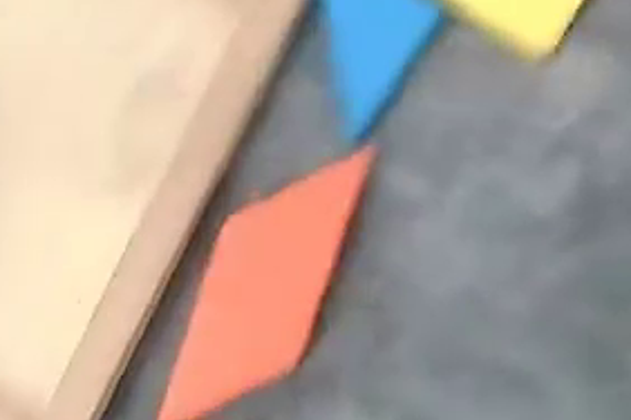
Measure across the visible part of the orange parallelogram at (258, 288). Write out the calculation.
True span ≈ 2.6 cm
Edge pixels: (204, 269), (320, 311)
Span in pixels = √((320 − 204)² + (311 − 269)²) = 123 px
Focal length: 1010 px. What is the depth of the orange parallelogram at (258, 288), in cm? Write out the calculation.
Distance = focal length × true span / span in pixels = 1010 × 2.6 / 123 = 21.3 cm
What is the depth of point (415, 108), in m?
0.228
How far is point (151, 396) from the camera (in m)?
0.224
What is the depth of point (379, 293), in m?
0.227
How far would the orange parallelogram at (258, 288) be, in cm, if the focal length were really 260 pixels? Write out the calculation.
Distance = focal length × true span / span in pixels = 260 × 2.6 / 123 = 5.5 cm
